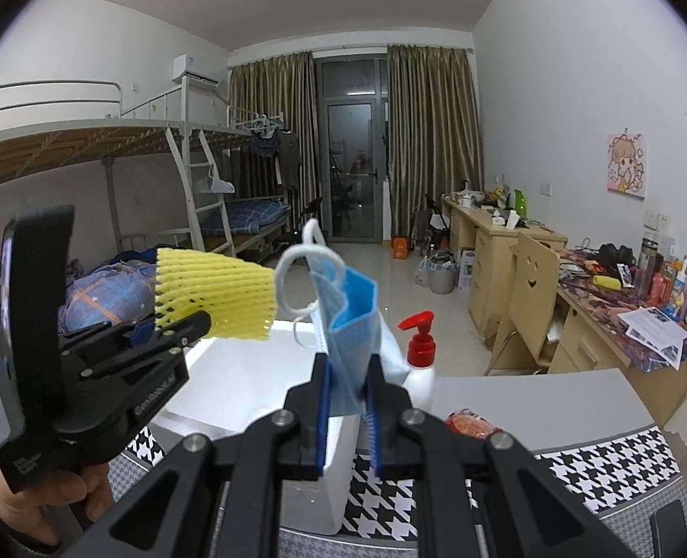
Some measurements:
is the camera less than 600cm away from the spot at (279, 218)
Yes
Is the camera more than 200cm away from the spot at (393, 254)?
Yes
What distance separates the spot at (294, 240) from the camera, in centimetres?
317.9cm
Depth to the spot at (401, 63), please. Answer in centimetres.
289.1cm
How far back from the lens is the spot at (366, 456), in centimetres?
31.9cm
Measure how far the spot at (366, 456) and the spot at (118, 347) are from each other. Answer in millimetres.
307mm
